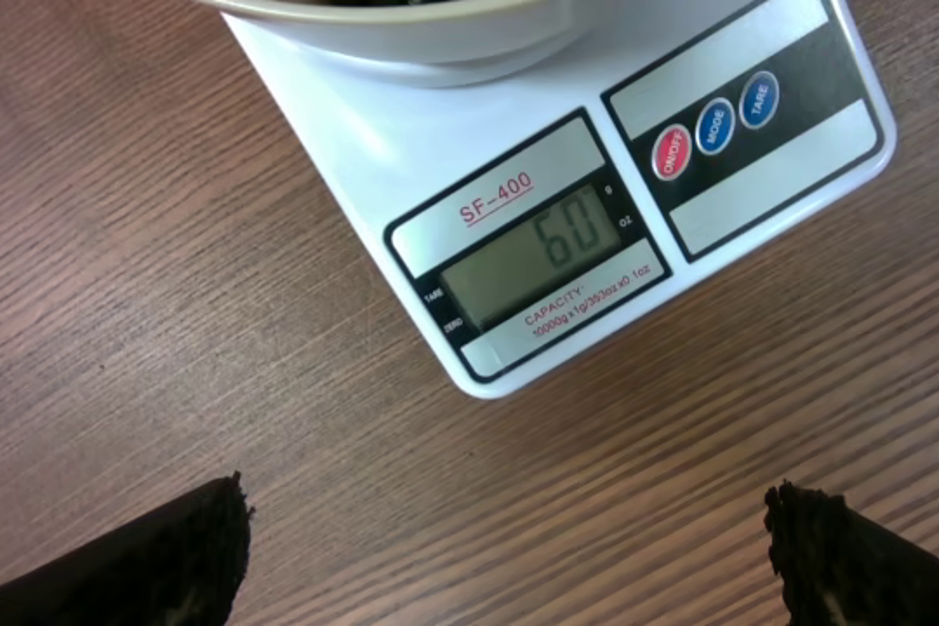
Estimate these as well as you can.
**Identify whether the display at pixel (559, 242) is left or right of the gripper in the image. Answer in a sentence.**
Aligning the TCP with the display at pixel (559, 242) requires a shift to the right.

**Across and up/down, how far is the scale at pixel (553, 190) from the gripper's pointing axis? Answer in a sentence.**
The alignment correction needed for the scale at pixel (553, 190) in the tool frame is 0.9 cm to the right and 3.3 cm up.

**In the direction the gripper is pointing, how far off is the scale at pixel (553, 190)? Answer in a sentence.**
Counting only the direction the gripper points, the scale at pixel (553, 190) is ahead of the jaw tips by 9.0 cm.

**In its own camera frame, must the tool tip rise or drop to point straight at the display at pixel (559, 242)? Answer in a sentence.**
In the camera picture, the vertical way to aim at the display at pixel (559, 242) is up.

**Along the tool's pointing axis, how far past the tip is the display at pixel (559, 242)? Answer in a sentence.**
For the fingertips to be even with the display at pixel (559, 242), the arm must advance 8.6 cm.

